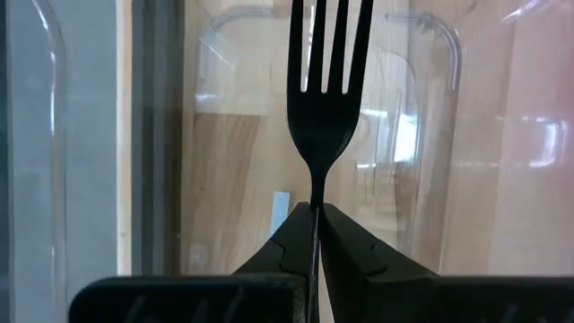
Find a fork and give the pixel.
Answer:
(330, 91)

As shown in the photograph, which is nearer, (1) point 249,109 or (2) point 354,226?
(2) point 354,226

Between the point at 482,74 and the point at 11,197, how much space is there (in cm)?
29.3

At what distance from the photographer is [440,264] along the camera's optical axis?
0.542 ft

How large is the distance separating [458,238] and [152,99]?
7.38 inches

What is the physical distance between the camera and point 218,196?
0.565ft

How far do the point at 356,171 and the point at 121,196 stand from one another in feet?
0.445

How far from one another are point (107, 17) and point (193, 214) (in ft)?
0.397

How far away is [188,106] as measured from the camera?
169 millimetres

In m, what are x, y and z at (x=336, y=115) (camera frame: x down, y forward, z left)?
(-0.016, 0.094, -0.015)

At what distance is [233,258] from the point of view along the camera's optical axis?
0.174 meters

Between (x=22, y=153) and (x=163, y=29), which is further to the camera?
(x=22, y=153)

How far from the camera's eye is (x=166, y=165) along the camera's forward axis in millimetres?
166

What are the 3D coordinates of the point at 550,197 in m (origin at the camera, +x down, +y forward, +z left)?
(0.018, 0.157, -0.143)

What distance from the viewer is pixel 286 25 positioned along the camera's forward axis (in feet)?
0.528

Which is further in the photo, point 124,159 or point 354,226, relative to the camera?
point 124,159

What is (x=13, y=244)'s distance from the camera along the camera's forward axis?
0.189 metres

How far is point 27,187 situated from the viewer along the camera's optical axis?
0.601ft
